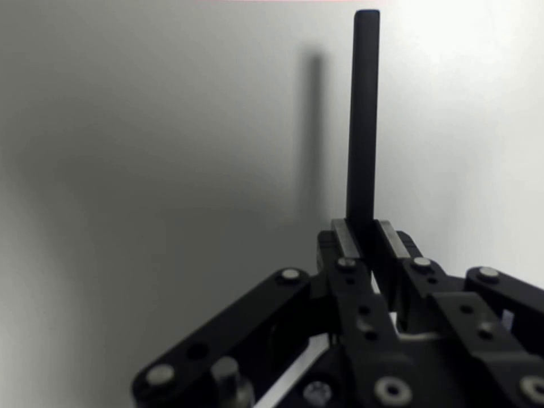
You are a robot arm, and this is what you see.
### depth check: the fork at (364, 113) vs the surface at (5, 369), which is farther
The surface at (5, 369).

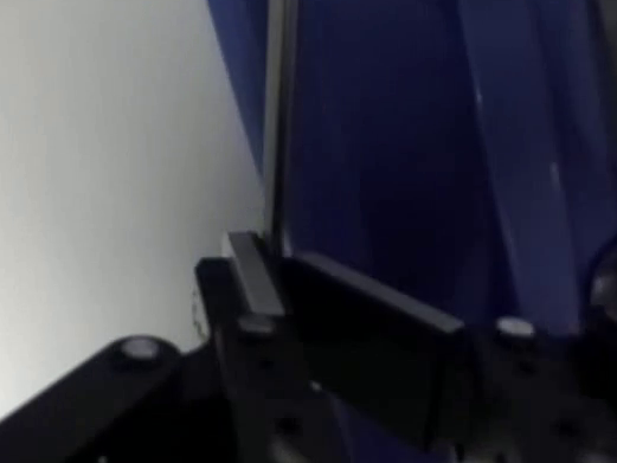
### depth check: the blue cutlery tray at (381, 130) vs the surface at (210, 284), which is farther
The blue cutlery tray at (381, 130).

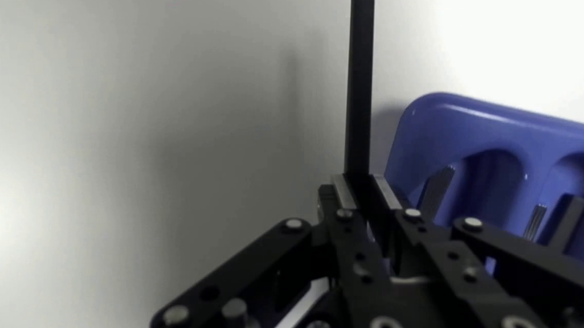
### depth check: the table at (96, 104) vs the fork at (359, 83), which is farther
The table.

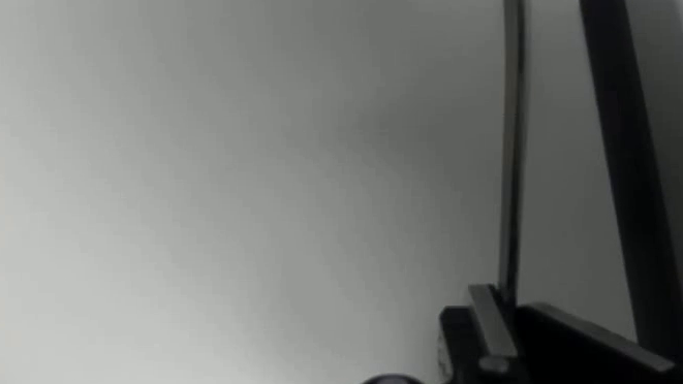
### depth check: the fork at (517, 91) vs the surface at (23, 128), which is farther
The surface at (23, 128).

